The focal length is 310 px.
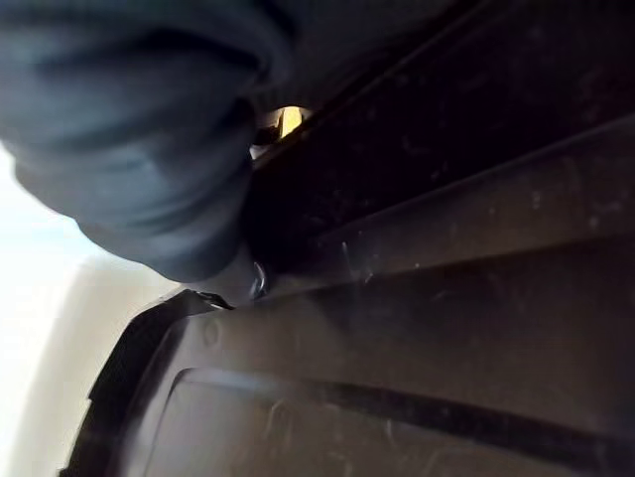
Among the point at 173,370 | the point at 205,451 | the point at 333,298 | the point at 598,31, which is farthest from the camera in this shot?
the point at 173,370

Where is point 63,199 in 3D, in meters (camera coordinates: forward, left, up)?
(0.069, 0.052, 0.012)

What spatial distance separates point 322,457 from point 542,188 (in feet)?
0.282

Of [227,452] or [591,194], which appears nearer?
[591,194]

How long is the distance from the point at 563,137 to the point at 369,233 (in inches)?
2.01

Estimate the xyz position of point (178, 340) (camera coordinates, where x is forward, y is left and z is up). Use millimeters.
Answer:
(173, 69, -48)

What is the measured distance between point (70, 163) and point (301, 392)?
0.084 m

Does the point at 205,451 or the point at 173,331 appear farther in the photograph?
the point at 173,331

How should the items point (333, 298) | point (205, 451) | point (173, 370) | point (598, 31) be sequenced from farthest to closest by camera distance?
point (173, 370) > point (205, 451) > point (333, 298) > point (598, 31)

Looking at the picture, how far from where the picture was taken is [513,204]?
7.2 centimetres

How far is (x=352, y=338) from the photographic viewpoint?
9.2 cm

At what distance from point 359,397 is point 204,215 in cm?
6.2

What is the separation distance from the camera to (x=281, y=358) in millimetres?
110

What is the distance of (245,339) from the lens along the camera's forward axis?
12.8cm

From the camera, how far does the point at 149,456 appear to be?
0.501 ft

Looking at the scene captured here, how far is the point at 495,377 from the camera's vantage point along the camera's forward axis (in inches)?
2.47

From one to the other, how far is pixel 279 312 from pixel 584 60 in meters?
0.106

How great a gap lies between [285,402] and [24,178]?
9.1cm

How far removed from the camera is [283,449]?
0.097 meters

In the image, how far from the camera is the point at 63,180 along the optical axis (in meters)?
0.065

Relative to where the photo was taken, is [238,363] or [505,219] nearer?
[505,219]

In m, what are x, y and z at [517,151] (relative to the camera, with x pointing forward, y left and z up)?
(0.076, -0.052, 0.025)

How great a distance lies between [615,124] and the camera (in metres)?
0.063
